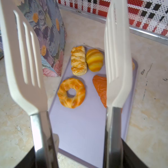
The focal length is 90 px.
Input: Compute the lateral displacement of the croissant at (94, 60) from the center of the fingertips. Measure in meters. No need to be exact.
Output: 0.06 metres right
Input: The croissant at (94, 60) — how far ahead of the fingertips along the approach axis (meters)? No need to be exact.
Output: Approximately 0.28 metres
